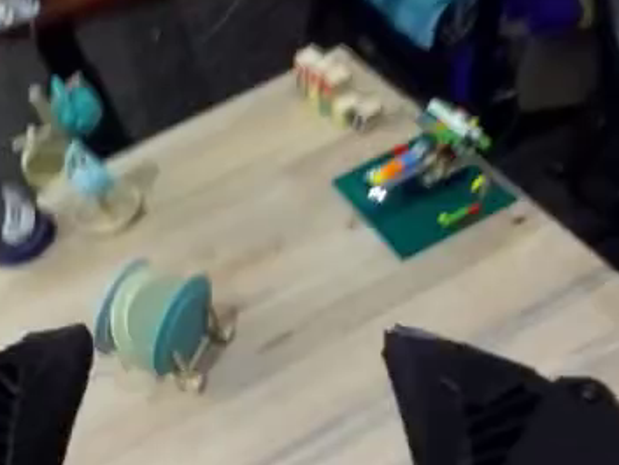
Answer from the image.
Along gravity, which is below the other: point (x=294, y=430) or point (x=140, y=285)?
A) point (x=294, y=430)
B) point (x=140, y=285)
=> A)
